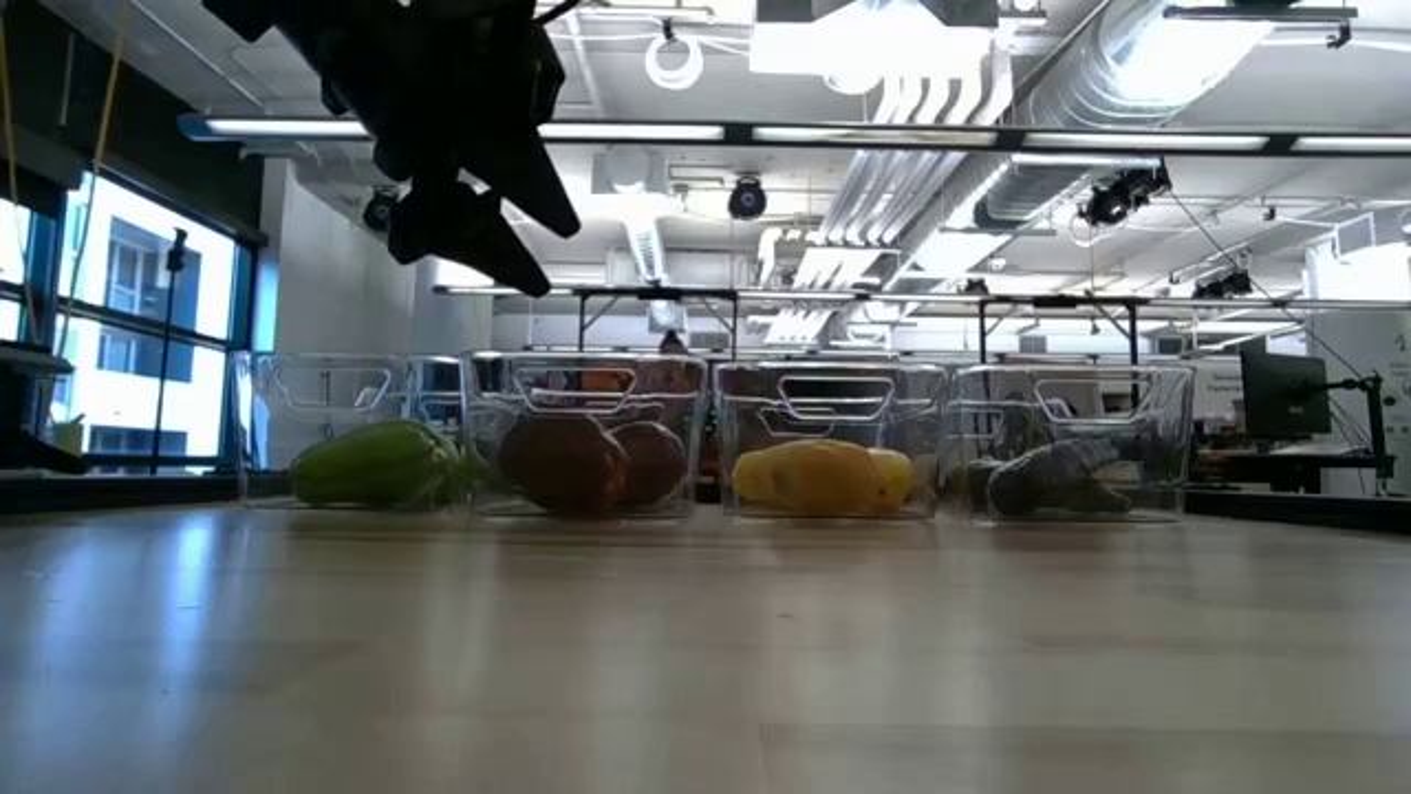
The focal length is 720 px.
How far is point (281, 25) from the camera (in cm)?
35.7
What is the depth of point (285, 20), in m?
0.35
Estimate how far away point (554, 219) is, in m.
0.34
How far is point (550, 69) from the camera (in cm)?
39.0
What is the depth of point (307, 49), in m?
0.35
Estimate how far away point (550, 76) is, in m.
0.40
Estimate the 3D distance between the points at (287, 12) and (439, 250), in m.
0.13
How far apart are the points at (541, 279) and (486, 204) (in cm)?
5.6
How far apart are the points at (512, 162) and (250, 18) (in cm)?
17.7
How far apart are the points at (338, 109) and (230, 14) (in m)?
0.07
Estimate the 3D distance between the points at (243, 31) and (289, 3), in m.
0.05
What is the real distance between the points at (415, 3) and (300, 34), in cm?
11.4
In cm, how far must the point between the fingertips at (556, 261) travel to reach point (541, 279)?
2.7
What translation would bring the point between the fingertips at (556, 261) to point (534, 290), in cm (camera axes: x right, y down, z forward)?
-1.6, 1.2, 1.9
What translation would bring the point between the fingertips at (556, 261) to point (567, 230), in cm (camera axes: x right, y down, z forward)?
1.1, -0.9, -2.7
